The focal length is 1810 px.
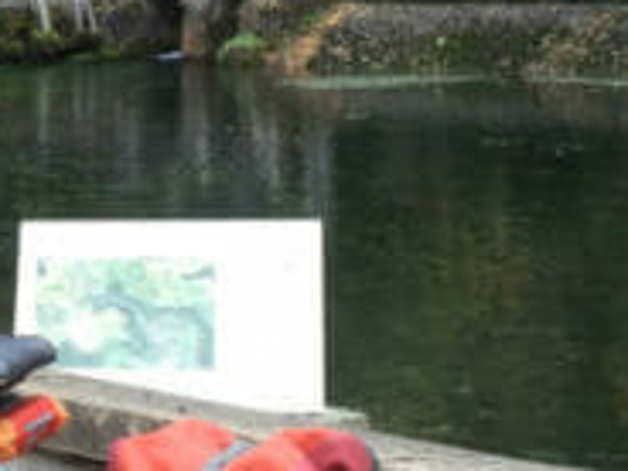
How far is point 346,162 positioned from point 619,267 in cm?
589

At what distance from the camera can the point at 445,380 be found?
8983 mm

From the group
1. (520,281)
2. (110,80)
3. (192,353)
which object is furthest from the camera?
(110,80)

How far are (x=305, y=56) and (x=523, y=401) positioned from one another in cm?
2262

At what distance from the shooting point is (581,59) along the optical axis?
28.1 metres

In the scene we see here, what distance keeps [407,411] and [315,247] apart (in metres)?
4.51

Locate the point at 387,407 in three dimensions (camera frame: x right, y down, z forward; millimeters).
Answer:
(324, 784, 8398)

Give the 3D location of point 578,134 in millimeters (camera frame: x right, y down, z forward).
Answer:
(2782, -1079, 20186)

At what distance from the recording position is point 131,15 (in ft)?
113

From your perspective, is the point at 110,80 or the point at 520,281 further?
the point at 110,80

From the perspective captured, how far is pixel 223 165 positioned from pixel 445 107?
21.8 ft

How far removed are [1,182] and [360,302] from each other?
19.4ft

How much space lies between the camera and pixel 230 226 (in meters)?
4.00

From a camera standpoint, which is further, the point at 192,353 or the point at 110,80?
the point at 110,80

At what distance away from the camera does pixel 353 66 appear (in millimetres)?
30095

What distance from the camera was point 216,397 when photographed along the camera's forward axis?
3.85m

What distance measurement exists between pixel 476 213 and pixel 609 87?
12.8 meters

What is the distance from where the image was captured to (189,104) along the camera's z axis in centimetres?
2445

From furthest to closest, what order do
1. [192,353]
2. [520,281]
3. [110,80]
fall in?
[110,80]
[520,281]
[192,353]

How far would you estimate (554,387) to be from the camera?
29.5 ft

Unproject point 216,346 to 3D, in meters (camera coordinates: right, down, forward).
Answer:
(-0.21, 0.24, 3.90)

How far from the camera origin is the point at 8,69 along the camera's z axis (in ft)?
99.3
